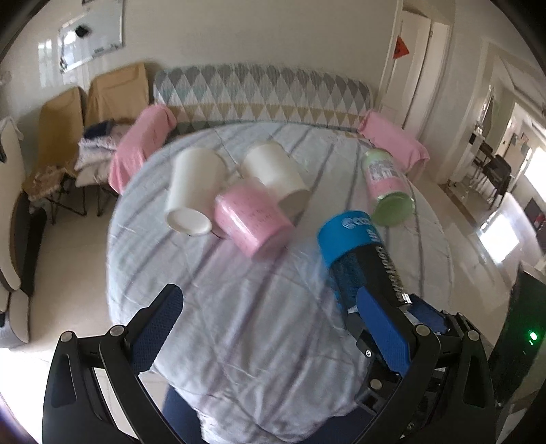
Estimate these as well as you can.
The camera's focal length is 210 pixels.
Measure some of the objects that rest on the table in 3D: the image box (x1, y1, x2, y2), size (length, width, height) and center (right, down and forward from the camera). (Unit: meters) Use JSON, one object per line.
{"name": "pink cup", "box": [215, 179, 294, 258], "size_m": [0.067, 0.053, 0.056], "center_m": [-0.022, 0.005, 0.210]}

